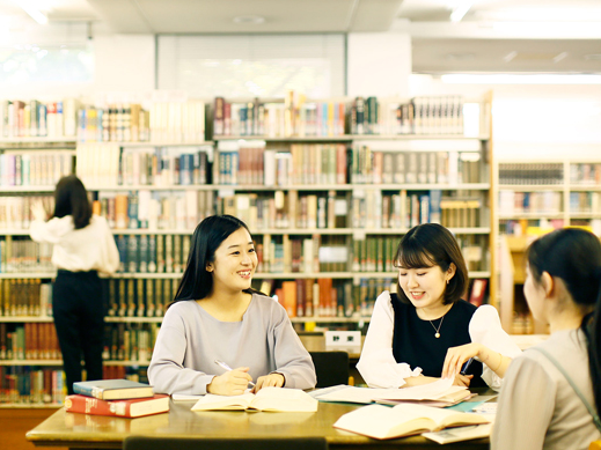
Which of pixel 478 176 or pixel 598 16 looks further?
pixel 598 16

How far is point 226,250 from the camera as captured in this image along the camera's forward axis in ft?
7.21

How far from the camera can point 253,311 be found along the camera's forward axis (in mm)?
2200

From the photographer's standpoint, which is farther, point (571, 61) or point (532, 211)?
point (532, 211)

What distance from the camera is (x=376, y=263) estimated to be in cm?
487

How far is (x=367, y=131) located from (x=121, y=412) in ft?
11.9

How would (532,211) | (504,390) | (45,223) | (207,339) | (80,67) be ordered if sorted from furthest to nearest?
(532,211)
(80,67)
(45,223)
(207,339)
(504,390)

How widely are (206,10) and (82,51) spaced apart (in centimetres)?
153

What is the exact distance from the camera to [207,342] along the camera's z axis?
2128mm

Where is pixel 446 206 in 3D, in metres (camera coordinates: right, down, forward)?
(1.12, -0.14, 4.88)

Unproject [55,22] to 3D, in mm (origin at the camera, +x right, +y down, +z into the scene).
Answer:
(-2333, -1925, 6041)

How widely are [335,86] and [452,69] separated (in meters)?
2.16

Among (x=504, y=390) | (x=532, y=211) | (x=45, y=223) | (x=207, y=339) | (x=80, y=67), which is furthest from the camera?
(x=532, y=211)

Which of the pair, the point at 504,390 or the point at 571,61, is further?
the point at 571,61

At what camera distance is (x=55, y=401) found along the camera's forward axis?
4.90 metres

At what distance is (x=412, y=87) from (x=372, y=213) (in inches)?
162

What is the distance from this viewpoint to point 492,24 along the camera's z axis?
5982 mm

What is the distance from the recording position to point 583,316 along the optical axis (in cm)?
137

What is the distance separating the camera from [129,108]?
16.2 feet

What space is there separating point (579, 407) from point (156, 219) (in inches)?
157

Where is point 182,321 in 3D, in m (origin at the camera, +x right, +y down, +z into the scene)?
(-0.40, 0.32, 2.12)

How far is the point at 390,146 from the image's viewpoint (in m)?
5.39

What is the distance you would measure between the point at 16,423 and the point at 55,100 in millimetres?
2493
